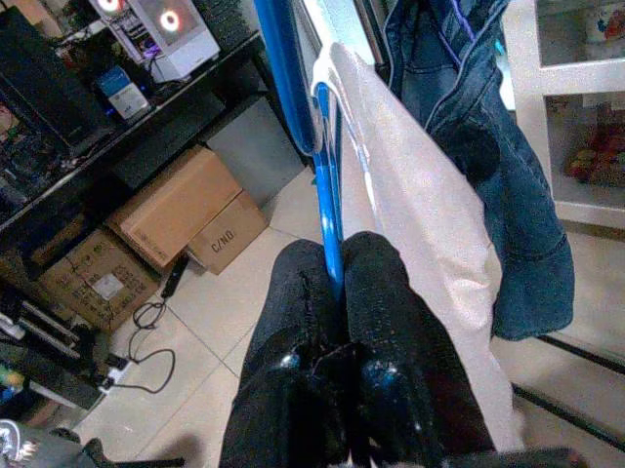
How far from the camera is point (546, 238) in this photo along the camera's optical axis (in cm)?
47.4

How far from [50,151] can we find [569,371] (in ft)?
5.473

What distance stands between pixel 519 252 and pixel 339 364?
0.503 m

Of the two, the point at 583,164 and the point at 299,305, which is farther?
the point at 583,164

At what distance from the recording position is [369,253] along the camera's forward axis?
0.267ft

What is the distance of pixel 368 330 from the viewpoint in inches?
2.47

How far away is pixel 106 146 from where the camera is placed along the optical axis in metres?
1.317

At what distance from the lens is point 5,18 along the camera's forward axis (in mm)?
1111

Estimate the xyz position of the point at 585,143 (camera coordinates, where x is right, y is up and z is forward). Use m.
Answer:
(0.697, 0.218, 1.014)

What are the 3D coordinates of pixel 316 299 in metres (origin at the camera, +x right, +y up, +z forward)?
(0.000, -0.013, 0.071)

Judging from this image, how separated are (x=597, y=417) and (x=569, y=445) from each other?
0.269ft

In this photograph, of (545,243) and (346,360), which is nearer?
(346,360)

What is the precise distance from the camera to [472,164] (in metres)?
0.444

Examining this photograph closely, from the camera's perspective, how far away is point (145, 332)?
5.463 ft

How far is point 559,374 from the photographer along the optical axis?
89.1 centimetres

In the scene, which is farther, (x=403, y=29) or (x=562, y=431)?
(x=562, y=431)

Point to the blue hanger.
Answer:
[331, 209]
